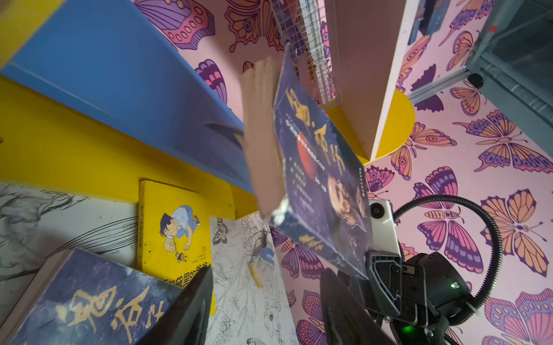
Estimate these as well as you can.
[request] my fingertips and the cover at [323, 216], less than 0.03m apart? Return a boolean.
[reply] false
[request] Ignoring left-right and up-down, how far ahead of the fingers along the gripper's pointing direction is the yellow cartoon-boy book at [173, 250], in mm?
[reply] The remaining forward travel before the fingers are even with the yellow cartoon-boy book at [173, 250] is 170mm.
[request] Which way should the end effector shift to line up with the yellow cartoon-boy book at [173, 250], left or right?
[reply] Relative to the end effector, the yellow cartoon-boy book at [173, 250] falls on the left.
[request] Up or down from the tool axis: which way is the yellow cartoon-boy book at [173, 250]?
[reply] For pointing at the yellow cartoon-boy book at [173, 250], the required vertical shift in the gripper's frame is down.
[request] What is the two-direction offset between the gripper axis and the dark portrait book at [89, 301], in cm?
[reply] To line the gripper up with the dark portrait book at [89, 301] in its own frame, it should move 16.8cm left and 10.3cm down.
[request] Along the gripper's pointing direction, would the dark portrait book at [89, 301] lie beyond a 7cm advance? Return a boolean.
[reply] false
